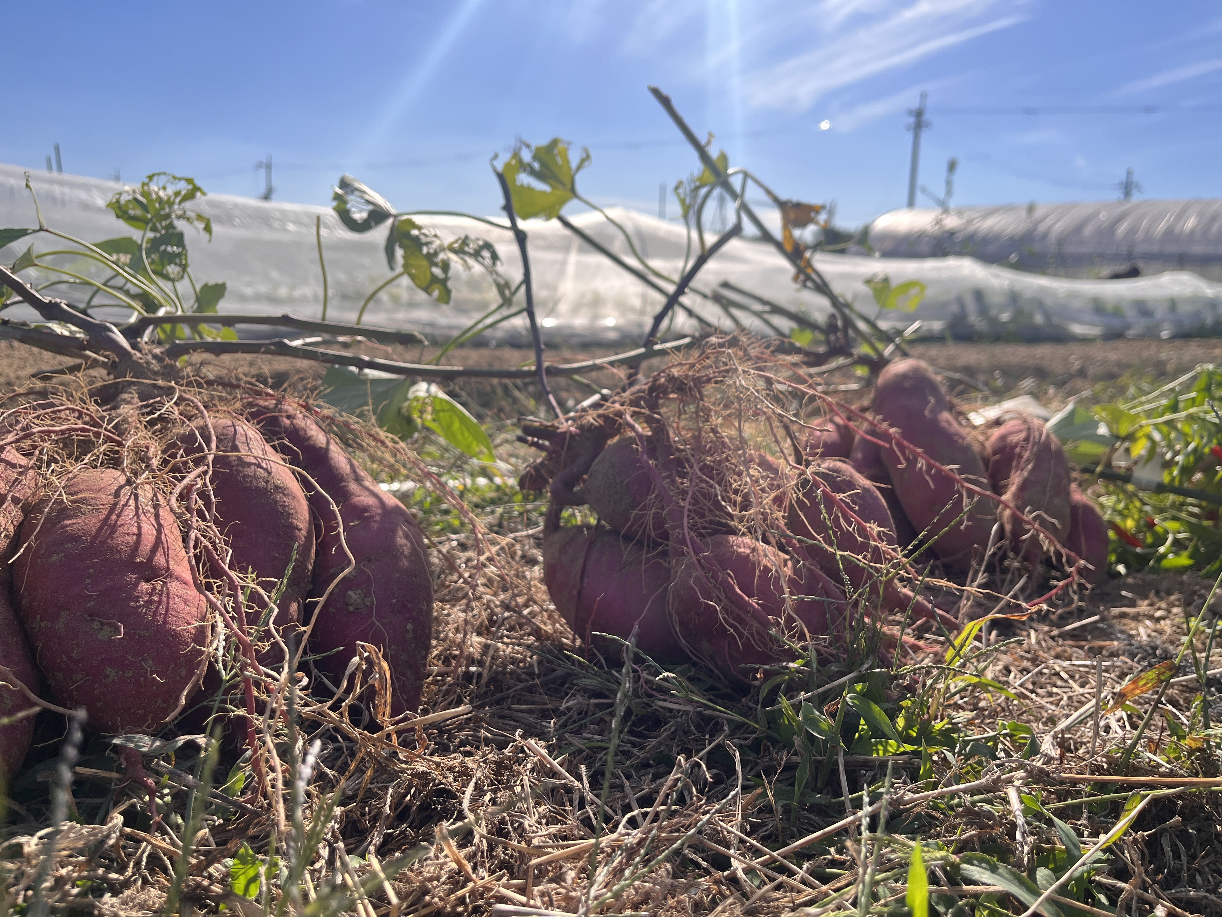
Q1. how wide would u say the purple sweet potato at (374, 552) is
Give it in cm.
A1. About 5.6 centimeters

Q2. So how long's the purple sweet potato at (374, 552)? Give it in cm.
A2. About 15.1 centimeters

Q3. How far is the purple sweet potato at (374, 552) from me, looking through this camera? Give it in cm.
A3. About 42.6 centimeters

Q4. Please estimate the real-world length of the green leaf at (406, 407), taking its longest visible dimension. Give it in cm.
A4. About 11.8 centimeters

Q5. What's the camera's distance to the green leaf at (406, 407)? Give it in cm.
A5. About 59.1 centimeters

